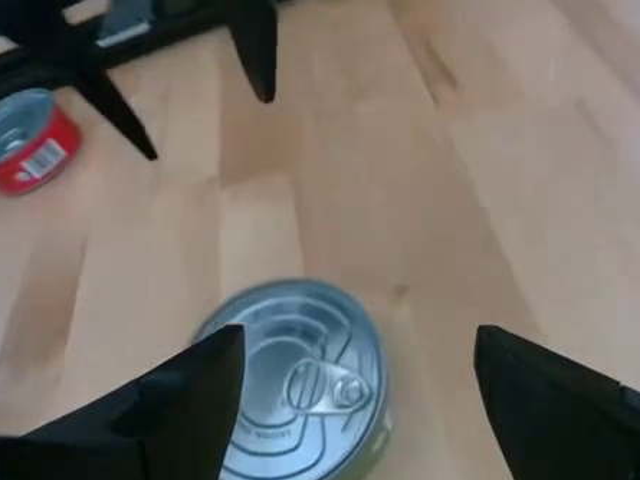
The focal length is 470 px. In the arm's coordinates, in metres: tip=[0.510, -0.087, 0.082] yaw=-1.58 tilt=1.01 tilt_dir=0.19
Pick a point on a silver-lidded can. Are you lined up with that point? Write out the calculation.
Silver-lidded can: pixel (298, 388)
Where the gripper would land, going straight down: (417, 443)
Error right in the image ≈ -0.037 m
Error up in the image ≈ 0.015 m
Image right, in the arm's axes = (cos(yaw), sin(yaw)) = (cos(-1.58), sin(-1.58)) = (-0.009, -1.000)
Image up, in the arm's axes = (-sin(yaw), cos(yaw)) = (1.000, -0.009)
Move = error right × image right + error up × image up = -0.037 × (-0.009, -1.000) + 0.015 × (1.000, -0.009) = (0.015, 0.037) m
New position = tip + move = (0.510, -0.087) + (0.015, 0.037) = (0.525, -0.050) m
Distance to move = √(0.015² + 0.037²) = 0.040 m
Lined up (within 0.02 m)? 0.040 ≥ 0.02, so no
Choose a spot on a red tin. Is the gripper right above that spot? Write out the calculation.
Red tin: pixel (17, 140)
Where the gripper would land, going straight down: (417, 443)
Error right in the image ≈ -0.260 m
Error up in the image ≈ 0.224 m
Image right, in the arm's axes = (cos(yaw), sin(yaw)) = (cos(-1.58), sin(-1.58)) = (-0.009, -1.000)
Image up, in the arm's axes = (-sin(yaw), cos(yaw)) = (1.000, -0.009)
Move = error right × image right + error up × image up = -0.260 × (-0.009, -1.000) + 0.224 × (1.000, -0.009) = (0.226, 0.258) m
New position = tip + move = (0.510, -0.087) + (0.226, 0.258) = (0.736, 0.171) m
Distance to move = √(0.226² + 0.258²) = 0.343 m
Lined up (within 0.02 m)? 0.343 ≥ 0.02, so no
